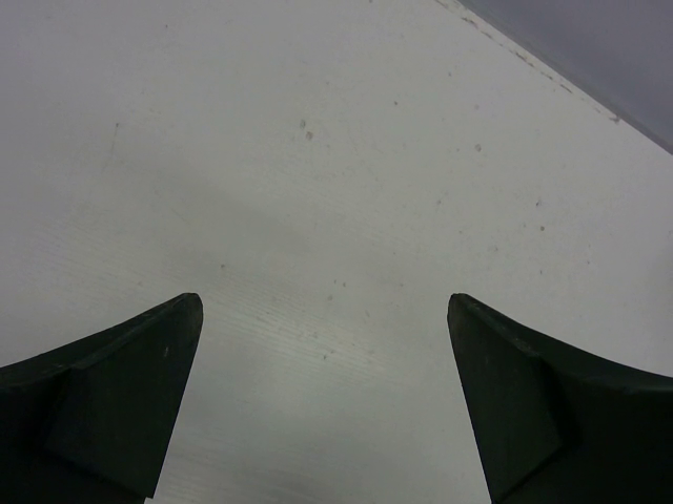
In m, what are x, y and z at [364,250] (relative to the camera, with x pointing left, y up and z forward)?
(-0.018, 0.004, 0.346)

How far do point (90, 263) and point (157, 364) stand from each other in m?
0.180

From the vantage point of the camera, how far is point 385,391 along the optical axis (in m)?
0.327

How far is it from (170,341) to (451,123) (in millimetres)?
365

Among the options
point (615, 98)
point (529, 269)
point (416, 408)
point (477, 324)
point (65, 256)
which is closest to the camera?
point (477, 324)

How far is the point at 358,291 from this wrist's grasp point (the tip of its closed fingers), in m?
0.188

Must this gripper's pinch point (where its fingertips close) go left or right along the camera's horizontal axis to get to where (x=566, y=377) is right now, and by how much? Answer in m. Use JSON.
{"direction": "right", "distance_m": 0.046}

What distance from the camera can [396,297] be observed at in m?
0.349

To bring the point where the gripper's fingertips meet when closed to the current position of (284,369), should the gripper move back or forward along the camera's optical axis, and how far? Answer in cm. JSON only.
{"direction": "forward", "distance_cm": 15.1}

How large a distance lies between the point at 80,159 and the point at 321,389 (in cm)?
23.4

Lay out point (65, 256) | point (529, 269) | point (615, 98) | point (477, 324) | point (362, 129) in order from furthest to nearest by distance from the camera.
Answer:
1. point (615, 98)
2. point (529, 269)
3. point (362, 129)
4. point (65, 256)
5. point (477, 324)

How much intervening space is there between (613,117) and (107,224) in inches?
23.46

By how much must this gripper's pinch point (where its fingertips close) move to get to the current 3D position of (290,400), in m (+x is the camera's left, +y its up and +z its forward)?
(0.030, -0.081, 0.148)

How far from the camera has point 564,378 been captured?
6.9 centimetres

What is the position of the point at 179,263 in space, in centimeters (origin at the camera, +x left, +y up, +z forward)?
(11.5, -0.5, 28.6)

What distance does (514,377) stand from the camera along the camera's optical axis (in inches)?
3.29

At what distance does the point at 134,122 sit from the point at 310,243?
156 mm

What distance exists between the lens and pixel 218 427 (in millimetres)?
274

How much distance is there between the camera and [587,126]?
0.504m

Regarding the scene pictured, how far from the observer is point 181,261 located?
0.287 m

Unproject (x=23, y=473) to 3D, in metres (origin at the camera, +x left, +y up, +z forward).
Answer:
(0.059, -0.040, 0.075)

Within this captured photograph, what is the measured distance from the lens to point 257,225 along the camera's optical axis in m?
0.314

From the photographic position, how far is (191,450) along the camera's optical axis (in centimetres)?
26.5

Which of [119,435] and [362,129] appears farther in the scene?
[362,129]

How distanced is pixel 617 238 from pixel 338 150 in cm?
36.3

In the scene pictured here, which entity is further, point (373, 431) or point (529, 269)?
point (529, 269)

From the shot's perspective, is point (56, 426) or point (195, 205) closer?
point (56, 426)
